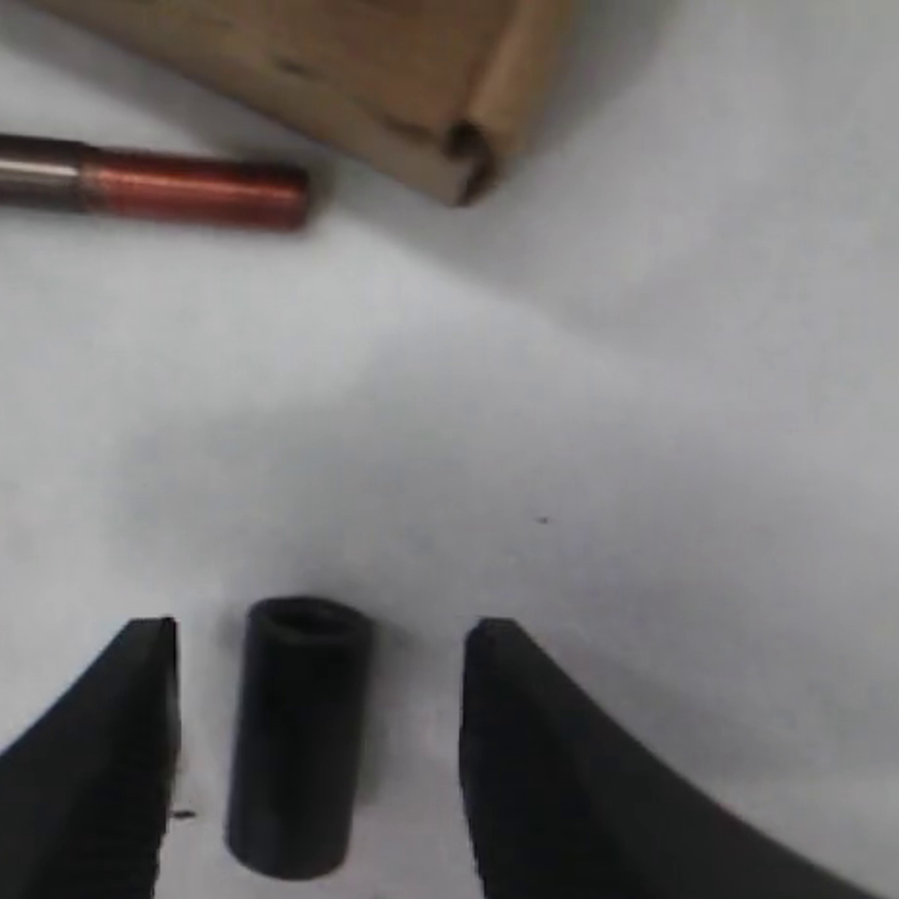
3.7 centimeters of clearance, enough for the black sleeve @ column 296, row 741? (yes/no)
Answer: Yes
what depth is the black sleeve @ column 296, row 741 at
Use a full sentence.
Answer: The black sleeve @ column 296, row 741 sits 128 millimeters from the camera.
